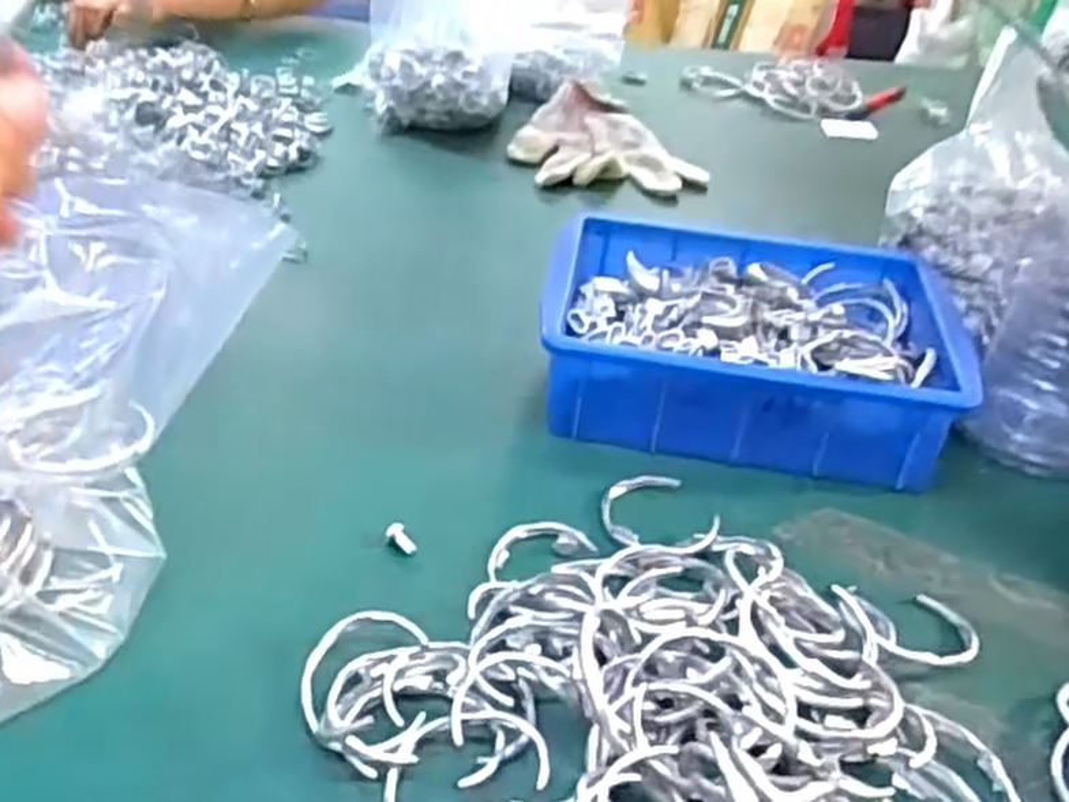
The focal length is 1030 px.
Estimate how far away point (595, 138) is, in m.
0.951
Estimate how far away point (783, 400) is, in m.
0.611
